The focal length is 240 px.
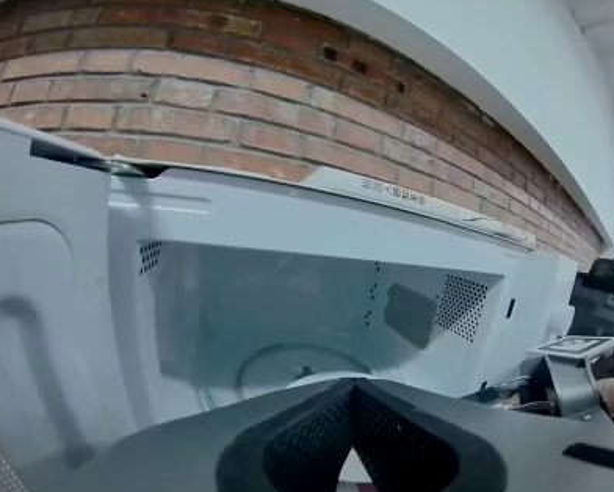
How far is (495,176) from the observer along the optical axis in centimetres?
65.1

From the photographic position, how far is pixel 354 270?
40.9 centimetres

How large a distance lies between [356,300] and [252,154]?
13.40 inches

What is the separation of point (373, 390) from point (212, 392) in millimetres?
223

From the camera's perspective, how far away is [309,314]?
0.39m

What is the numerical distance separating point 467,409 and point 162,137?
540 mm

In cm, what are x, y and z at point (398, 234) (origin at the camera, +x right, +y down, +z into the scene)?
(5.4, -0.7, 13.3)

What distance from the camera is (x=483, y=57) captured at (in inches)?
15.86

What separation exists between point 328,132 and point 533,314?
48.4 centimetres

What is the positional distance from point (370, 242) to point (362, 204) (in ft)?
0.07

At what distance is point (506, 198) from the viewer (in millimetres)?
683

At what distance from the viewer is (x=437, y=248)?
143 millimetres

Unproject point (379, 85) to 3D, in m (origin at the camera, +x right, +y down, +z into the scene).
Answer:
(0.162, -0.393, 0.497)

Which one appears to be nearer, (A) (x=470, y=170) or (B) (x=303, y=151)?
(B) (x=303, y=151)

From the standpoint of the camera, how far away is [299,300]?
0.39 m

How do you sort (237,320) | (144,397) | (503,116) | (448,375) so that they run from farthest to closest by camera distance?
(503,116), (237,320), (448,375), (144,397)

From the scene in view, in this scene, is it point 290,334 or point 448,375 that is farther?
point 290,334

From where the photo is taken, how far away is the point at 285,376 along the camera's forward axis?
280 millimetres

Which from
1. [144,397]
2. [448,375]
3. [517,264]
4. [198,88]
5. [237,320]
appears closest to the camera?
[144,397]

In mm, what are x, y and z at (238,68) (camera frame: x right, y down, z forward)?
(-146, -353, 417)

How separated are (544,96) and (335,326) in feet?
3.28

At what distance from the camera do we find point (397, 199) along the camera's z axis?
0.469 feet

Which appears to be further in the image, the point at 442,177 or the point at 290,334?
the point at 442,177
